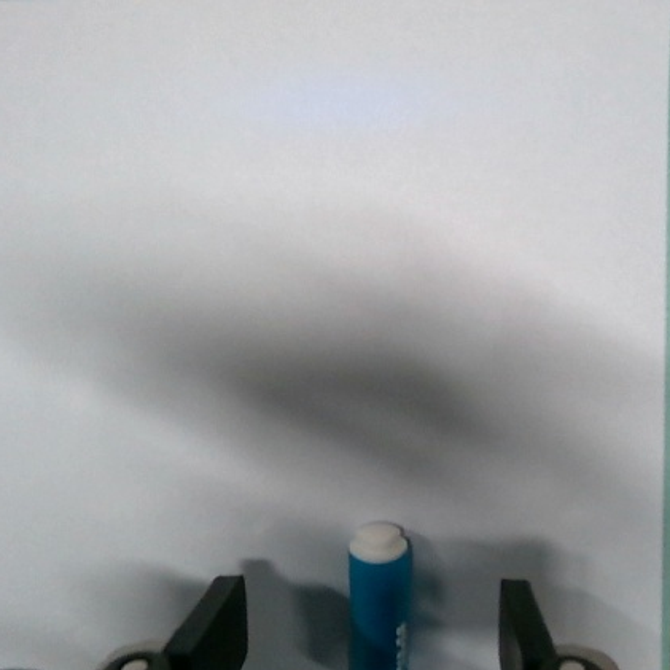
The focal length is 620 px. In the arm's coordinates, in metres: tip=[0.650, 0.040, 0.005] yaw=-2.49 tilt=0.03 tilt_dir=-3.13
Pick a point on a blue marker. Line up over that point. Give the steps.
Blue marker: at (379, 646)
Where the gripper would land: (377, 608)
Error right in the picture ≈ 0.001 m
Error up in the picture ≈ -0.006 m
Picture right, in the arm's axes = (cos(yaw), sin(yaw)) = (cos(-2.49), sin(-2.49)) = (-0.795, -0.606)
Picture up, in the arm's axes = (-sin(yaw), cos(yaw)) = (0.606, -0.795)
Move = error right × picture right + error up × picture up = 0.001 × (-0.795, -0.606) + (-0.006) × (0.606, -0.795) = (-0.004, 0.004) m
Goal = tip + move = (0.650, 0.040) + (-0.004, 0.004) = (0.646, 0.044) m
Length of the move = √((-0.004)² + 0.004²) = 0.006 m
Lined up already (within 0.02 m)? 0.006 < 0.02, so yes
